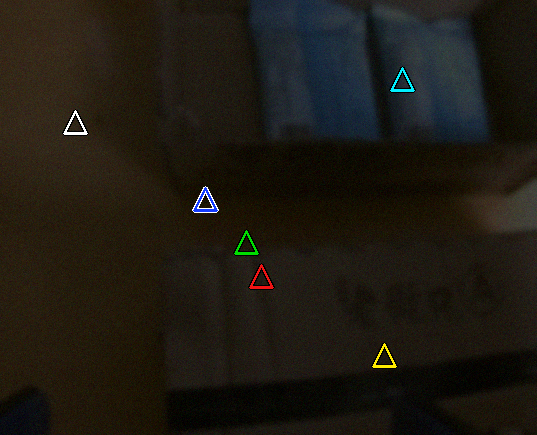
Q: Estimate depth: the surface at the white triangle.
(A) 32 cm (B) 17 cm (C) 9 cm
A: A
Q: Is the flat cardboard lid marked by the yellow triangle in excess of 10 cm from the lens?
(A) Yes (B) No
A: A
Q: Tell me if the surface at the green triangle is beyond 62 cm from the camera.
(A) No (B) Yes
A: A
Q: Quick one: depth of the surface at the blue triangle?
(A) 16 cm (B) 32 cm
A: B
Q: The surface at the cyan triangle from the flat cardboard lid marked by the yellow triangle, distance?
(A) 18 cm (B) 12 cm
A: A
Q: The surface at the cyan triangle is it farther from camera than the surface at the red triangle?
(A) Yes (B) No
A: A
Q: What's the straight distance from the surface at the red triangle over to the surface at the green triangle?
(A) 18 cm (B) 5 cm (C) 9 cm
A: C
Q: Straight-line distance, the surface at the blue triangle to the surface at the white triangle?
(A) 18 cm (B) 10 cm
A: B
